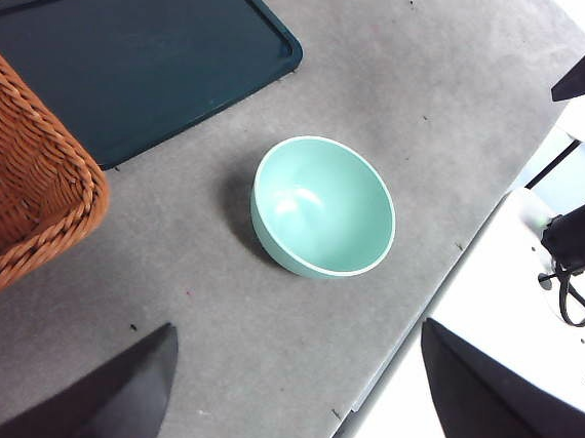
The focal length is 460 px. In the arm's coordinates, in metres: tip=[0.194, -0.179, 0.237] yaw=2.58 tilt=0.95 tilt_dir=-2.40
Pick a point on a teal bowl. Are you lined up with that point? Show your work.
Teal bowl: at (322, 207)
Where the gripper would land if lowered straight down: (182, 436)
Error right in the picture ≈ 0.098 m
Error up in the picture ≈ 0.189 m
Picture right, in the arm's axes = (cos(yaw), sin(yaw)) = (cos(2.58), sin(2.58)) = (-0.846, 0.533)
Picture up, in the arm's axes = (-sin(yaw), cos(yaw)) = (-0.533, -0.846)
Move = error right × picture right + error up × picture up = 0.098 × (-0.846, 0.533) + 0.189 × (-0.533, -0.846) = (-0.184, -0.108) m
Goal = tip + move = (0.194, -0.179) + (-0.184, -0.108) = (0.010, -0.287) m
Length of the move = √((-0.184)² + (-0.108)²) = 0.213 m
Lined up (within 0.02 m)? 0.213 ≥ 0.02, so no
